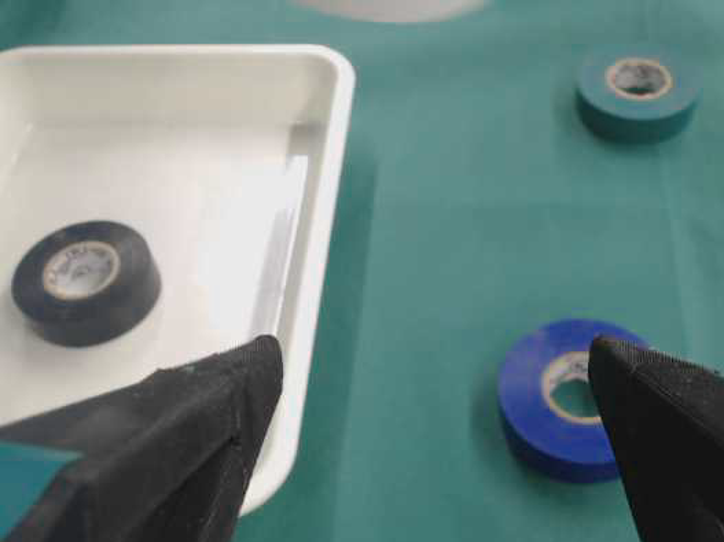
> In the real world, how wide is the teal roll at 636,89? Answer in cm.
6.9 cm
> What's farther from the viewpoint: the teal roll at 636,89 or the blue tape at 566,446?
The teal roll
